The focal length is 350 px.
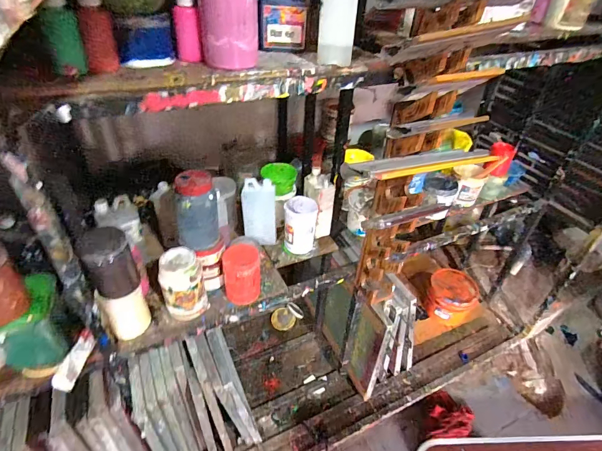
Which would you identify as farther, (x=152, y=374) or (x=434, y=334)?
(x=434, y=334)

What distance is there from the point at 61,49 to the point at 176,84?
154mm

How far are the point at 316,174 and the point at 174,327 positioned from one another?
569 millimetres

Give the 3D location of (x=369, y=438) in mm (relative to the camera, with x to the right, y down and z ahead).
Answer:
(258, 808, 1341)

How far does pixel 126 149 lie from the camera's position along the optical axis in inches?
47.76

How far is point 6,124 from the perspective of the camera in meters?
0.473

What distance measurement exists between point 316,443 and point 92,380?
773mm

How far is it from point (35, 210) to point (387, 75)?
65.3 cm

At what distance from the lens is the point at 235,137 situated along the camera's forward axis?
56.57 inches

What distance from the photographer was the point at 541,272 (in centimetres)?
192.9

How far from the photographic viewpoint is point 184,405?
962mm

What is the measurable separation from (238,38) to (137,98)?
18.4cm

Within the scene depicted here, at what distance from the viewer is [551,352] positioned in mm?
1748

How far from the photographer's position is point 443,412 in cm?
140.3

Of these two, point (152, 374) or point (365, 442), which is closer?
point (152, 374)

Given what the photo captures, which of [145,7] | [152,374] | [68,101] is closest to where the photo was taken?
[68,101]

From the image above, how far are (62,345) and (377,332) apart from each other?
2.774 ft

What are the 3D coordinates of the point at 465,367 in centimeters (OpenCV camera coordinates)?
(69.7, 60.0, 149.9)

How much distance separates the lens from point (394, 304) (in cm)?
115.4

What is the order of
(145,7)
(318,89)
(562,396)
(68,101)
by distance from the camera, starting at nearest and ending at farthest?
1. (68,101)
2. (145,7)
3. (318,89)
4. (562,396)

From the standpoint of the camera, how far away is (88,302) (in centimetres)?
70.3

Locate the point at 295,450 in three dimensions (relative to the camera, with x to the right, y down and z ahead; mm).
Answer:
(-21, 784, 1237)

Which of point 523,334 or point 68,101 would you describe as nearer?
point 68,101
